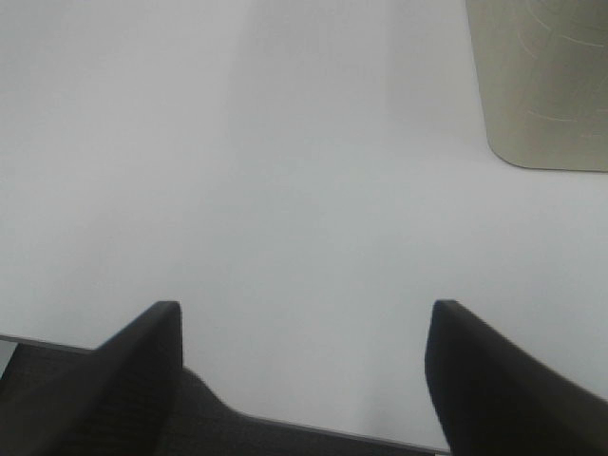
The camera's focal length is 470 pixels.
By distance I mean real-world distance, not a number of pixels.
A straight line from point x=482, y=104 to point x=325, y=186 would be 16.7cm long.
A string stretched from point x=503, y=123 to point x=86, y=372 would measure 37.1cm.
In camera coordinates, point x=482, y=104 has a depth of 43.5cm.
